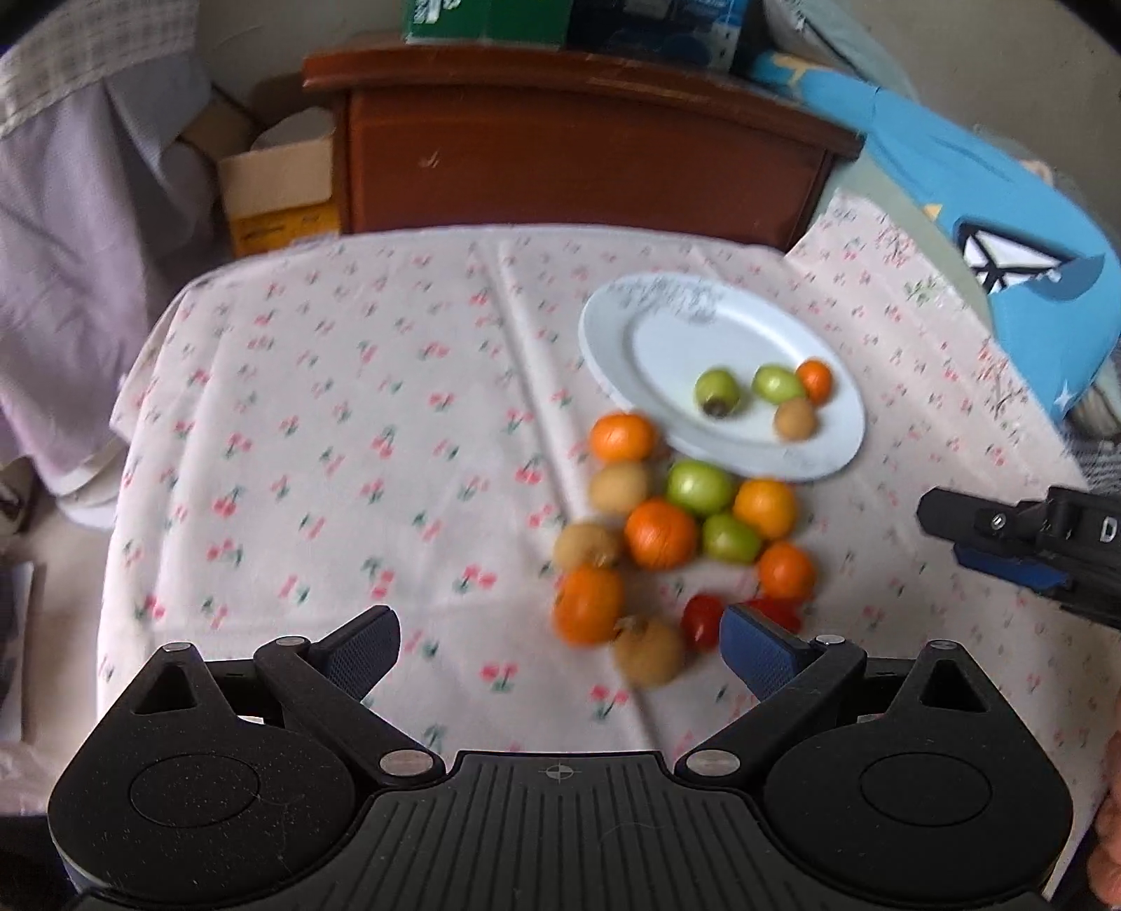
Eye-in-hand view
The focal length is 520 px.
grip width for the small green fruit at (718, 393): 2.7 centimetres.
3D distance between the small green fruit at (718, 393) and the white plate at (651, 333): 8.3 centimetres.
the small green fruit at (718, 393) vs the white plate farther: The white plate.
